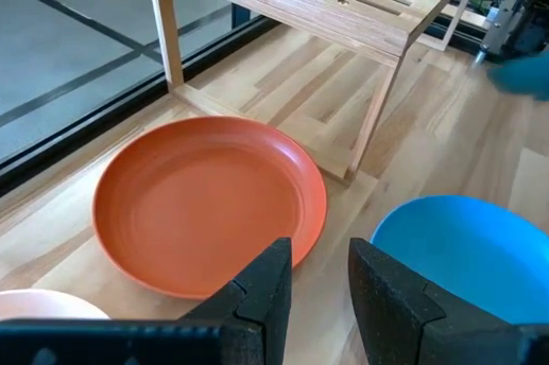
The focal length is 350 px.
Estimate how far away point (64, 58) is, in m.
1.87
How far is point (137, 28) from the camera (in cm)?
217.2
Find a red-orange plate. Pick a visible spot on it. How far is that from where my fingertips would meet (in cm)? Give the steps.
Where the fingertips would meet: at (325, 254), depth ≈ 11.0 cm
Red-orange plate: at (211, 189), depth ≈ 33.5 cm
Forward = object depth - fingertip depth = 33.5 - 11.0 = 22.5 cm
Right of the fingertips ≈ -8.9 cm
Down from the fingertips ≈ -2.4 cm
Distance = √(forward² + right² + down²) = √(22.5² + (-8.9)² + (-2.4)²) = 24.3 cm
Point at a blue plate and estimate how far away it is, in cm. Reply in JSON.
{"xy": [466, 243], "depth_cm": 32.7}
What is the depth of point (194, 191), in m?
0.33
